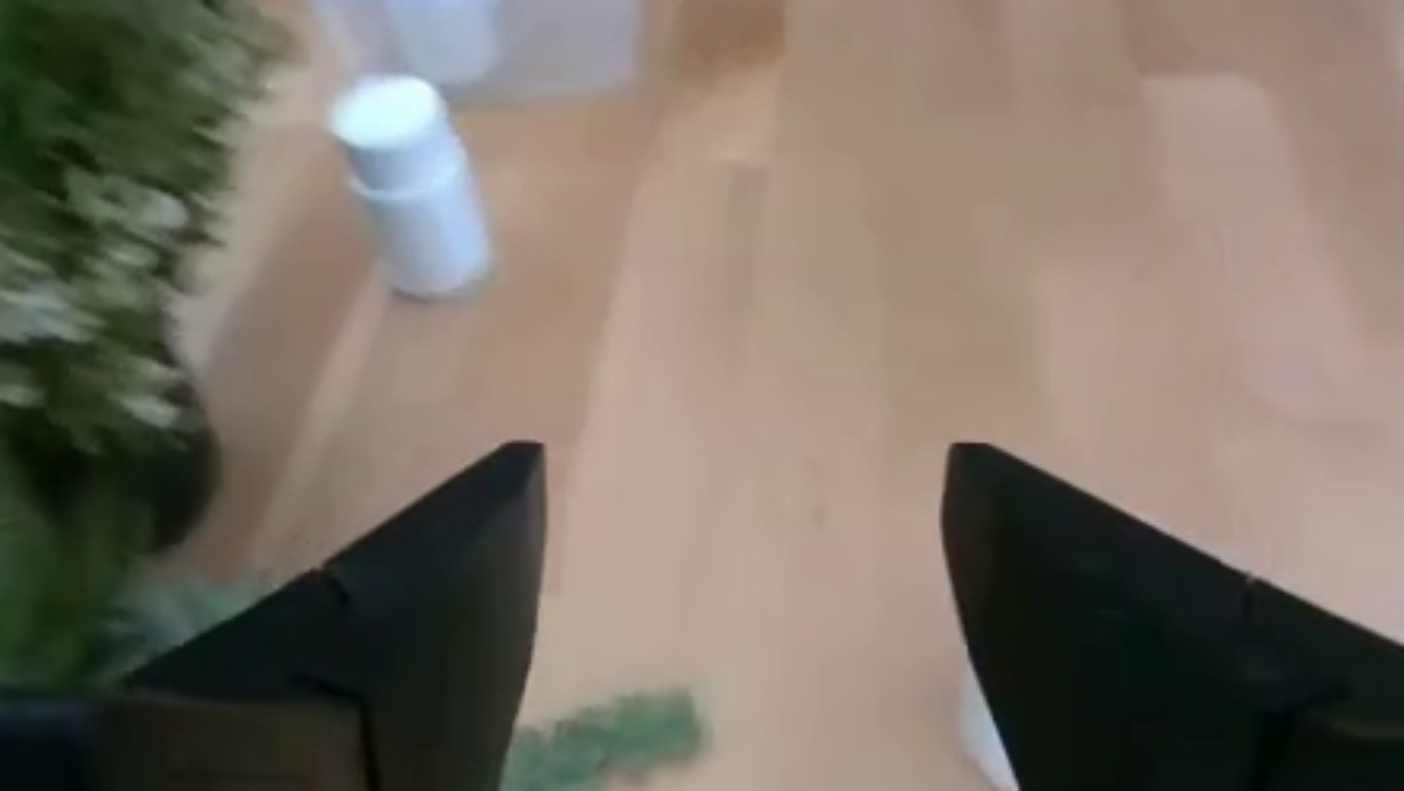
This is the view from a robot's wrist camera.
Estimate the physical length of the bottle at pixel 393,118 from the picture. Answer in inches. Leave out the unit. 3.1
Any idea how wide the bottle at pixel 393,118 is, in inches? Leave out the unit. 1.5
